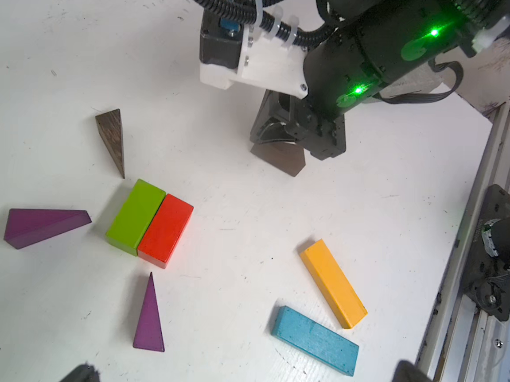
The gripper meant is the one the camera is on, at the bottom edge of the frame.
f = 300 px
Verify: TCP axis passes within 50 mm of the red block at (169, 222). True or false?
false
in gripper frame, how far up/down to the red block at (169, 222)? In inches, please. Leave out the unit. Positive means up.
-2
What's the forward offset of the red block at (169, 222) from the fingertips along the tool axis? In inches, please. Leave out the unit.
7
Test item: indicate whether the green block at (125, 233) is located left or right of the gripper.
left
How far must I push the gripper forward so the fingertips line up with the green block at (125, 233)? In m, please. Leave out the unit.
0.17
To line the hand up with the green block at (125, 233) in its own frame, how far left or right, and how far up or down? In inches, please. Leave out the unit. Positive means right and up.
[-4, -2]
